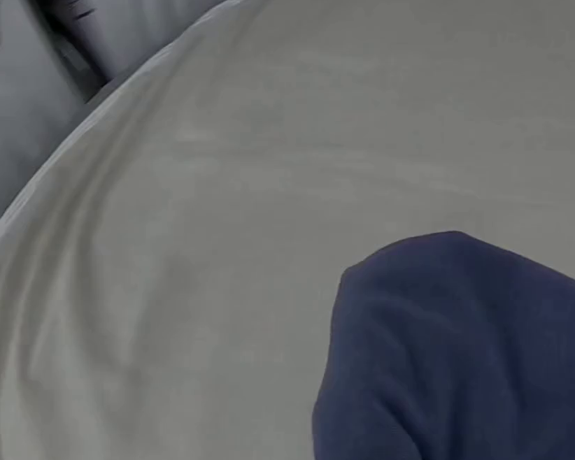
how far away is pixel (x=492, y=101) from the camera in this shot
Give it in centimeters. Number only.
29.7
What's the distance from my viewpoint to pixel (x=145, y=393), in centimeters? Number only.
21.7
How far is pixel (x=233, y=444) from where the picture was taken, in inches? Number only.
7.2
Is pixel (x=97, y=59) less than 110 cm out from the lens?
yes
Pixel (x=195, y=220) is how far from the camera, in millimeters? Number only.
294
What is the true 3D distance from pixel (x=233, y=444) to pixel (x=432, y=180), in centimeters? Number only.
20.5
